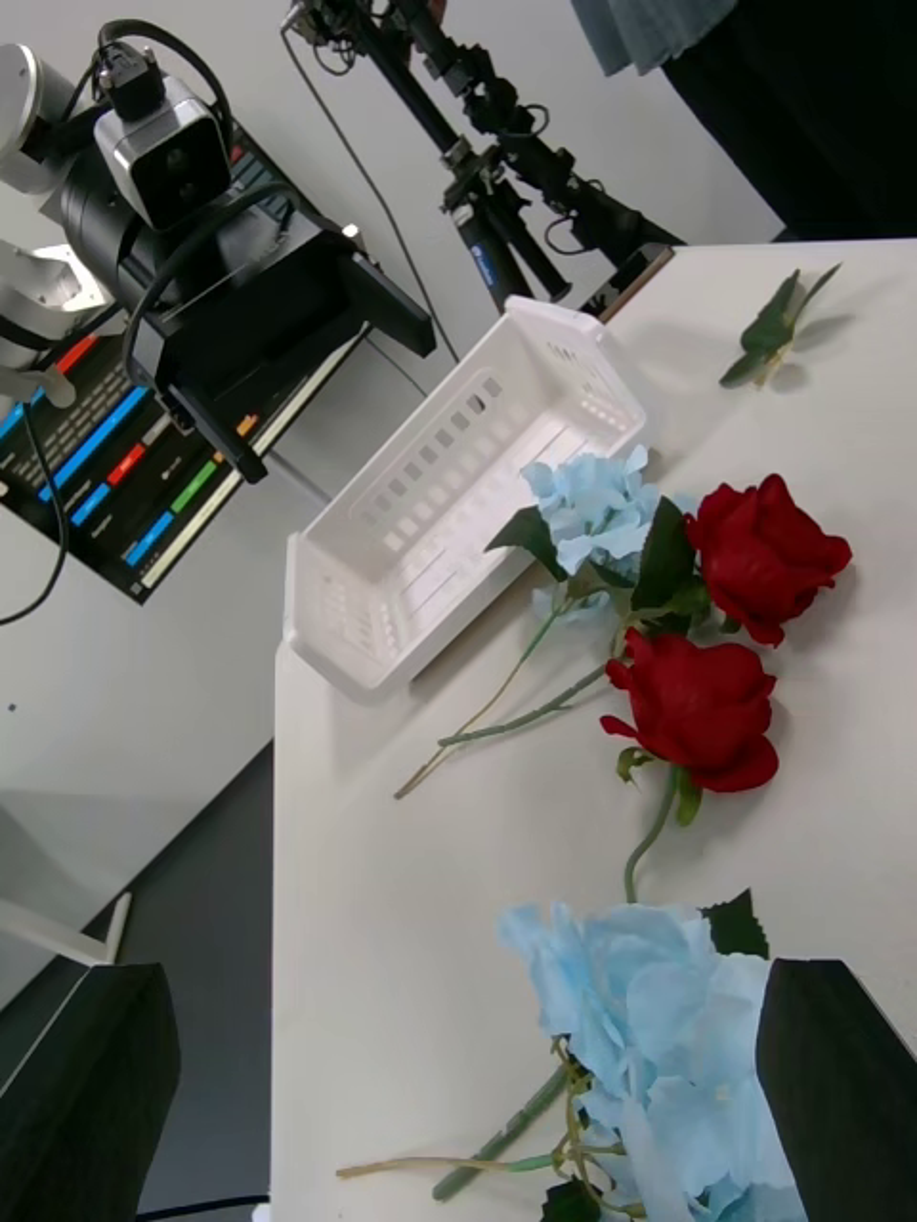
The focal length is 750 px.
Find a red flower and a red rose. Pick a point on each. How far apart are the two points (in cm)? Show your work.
Red flower: pixel (717, 715), depth ≈ 35.2 cm
Red rose: pixel (763, 562), depth ≈ 37.9 cm
Difference across the image ≈ 8.1 cm
Depth difference = 37.9 - 35.2 = 2.7 cm
Distance = sqrt(difference across the image^2 + depth difference^2) = sqrt(8.1^2 + 2.7^2) = 8.5 cm
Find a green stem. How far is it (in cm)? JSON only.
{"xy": [562, 701], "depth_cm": 51.2}
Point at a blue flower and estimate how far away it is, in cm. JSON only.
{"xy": [667, 1041], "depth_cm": 24.7}
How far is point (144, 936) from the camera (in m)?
2.716
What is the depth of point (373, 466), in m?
0.829
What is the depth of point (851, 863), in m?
0.311
